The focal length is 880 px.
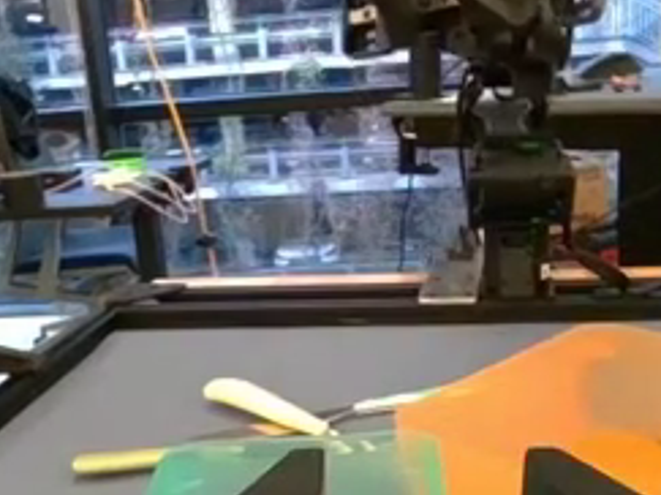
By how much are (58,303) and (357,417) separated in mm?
3093

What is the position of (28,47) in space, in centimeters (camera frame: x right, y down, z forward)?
(-118.9, -77.9, 356.1)

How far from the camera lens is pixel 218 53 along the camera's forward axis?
353.6 cm

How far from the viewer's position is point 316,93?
3494mm

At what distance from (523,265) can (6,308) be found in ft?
10.61

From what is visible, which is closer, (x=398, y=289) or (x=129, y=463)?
(x=129, y=463)

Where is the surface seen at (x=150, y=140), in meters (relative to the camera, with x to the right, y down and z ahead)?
(-0.724, -0.425, 3.619)

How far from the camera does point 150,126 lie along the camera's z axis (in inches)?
141.99

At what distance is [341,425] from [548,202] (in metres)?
0.27

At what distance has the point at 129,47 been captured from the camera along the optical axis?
3553 mm

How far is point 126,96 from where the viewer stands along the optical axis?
359.5 cm

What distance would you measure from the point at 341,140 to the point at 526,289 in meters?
2.81

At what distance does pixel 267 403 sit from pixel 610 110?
66.9 centimetres

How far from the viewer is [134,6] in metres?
3.51

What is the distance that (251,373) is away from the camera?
2.214 feet

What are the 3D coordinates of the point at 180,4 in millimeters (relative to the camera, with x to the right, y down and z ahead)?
(-578, -932, 3511)

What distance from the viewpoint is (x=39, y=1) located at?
3.52 meters

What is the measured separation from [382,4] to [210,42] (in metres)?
3.05

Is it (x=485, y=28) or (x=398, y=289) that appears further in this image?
(x=398, y=289)

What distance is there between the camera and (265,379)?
659 millimetres
